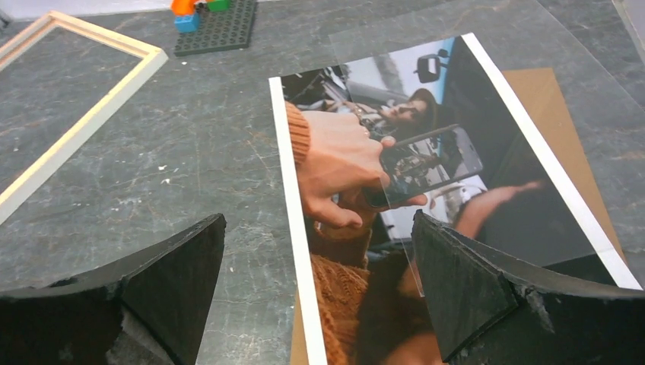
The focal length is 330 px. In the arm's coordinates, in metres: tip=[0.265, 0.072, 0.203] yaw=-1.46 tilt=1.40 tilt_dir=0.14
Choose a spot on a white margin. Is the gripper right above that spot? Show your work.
White margin: at (312, 331)
Where the gripper would land: (351, 298)
Gap right in the picture ≈ -0.038 m
Gap up in the picture ≈ -0.029 m
Picture right, in the arm's axes = (cos(yaw), sin(yaw)) = (cos(-1.46), sin(-1.46)) = (0.111, -0.994)
Picture up, in the arm's axes = (-sin(yaw), cos(yaw)) = (0.994, 0.111)
Move = gap right · picture right + gap up · picture up = -0.038 · (0.111, -0.994) + (-0.029) · (0.994, 0.111) = (-0.033, 0.035) m
New position = tip + move = (0.265, 0.072) + (-0.033, 0.035) = (0.232, 0.107) m
Distance to move = √((-0.033)² + 0.035²) = 0.048 m
Lined up (within 0.02 m)? 0.048 ≥ 0.02, so no
